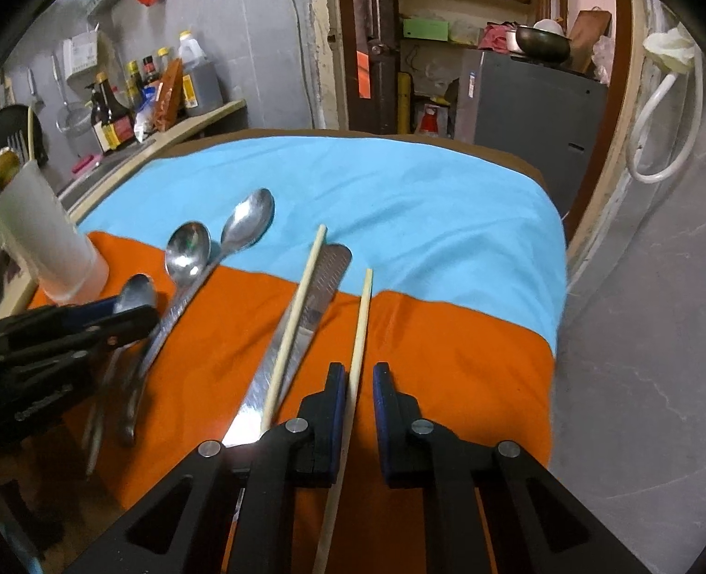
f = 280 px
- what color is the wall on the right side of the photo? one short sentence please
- the wall on the right is gray.
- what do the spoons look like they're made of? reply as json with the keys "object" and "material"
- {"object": "spoons", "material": "metal"}
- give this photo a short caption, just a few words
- robot gripper over utensils on a cloth
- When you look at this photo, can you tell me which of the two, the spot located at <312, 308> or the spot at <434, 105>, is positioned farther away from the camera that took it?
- The spot at <434, 105>.
